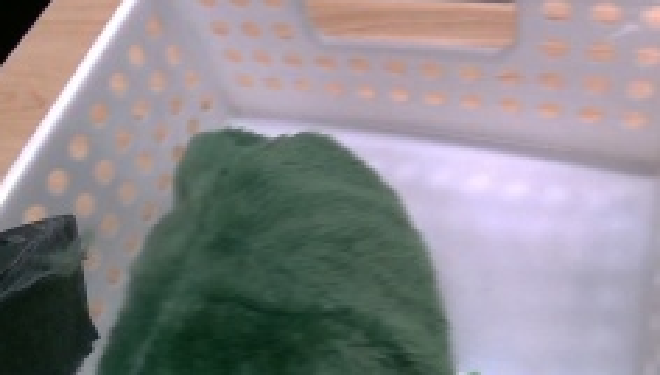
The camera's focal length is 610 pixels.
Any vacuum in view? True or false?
False.
